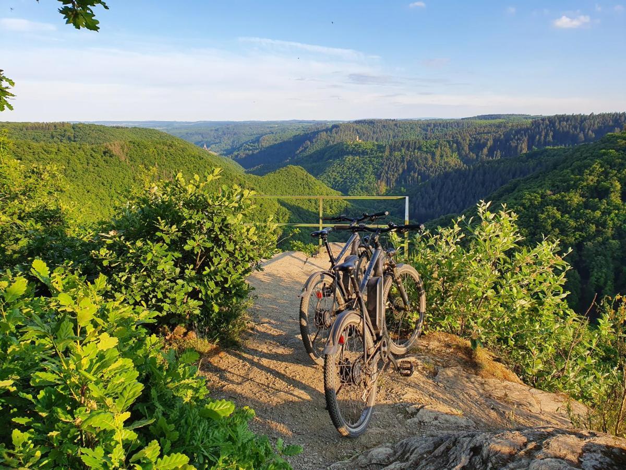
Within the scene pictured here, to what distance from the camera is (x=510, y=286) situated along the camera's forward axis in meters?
3.90

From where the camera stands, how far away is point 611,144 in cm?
4566

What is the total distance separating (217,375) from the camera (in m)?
3.40

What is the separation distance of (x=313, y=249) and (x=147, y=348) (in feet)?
23.8

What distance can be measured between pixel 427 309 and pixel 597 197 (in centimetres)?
4416

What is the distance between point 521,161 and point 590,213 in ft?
136

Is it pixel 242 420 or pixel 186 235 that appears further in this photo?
pixel 186 235

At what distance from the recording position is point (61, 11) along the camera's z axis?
245 centimetres

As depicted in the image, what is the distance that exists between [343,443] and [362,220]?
167 cm

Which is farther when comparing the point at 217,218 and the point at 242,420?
the point at 217,218

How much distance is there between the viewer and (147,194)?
185 inches

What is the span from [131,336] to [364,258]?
2137mm

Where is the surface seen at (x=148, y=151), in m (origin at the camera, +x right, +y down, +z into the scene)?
(-27.16, -13.78, 66.69)

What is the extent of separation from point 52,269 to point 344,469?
2.64m

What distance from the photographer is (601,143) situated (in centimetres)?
4791

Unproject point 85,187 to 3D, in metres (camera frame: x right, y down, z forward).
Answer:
(-26.84, -5.58, 47.59)

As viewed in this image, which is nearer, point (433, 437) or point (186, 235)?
point (433, 437)

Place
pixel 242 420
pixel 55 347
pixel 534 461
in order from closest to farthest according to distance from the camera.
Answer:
pixel 55 347 < pixel 242 420 < pixel 534 461

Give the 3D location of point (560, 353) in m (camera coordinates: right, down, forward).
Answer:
(2.43, 1.16, 3.96)

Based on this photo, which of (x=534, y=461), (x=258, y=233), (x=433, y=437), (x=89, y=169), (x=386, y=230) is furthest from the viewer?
(x=89, y=169)

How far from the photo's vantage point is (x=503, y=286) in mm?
3951

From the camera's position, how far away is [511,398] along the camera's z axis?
3.29m

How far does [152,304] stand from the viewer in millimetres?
3266
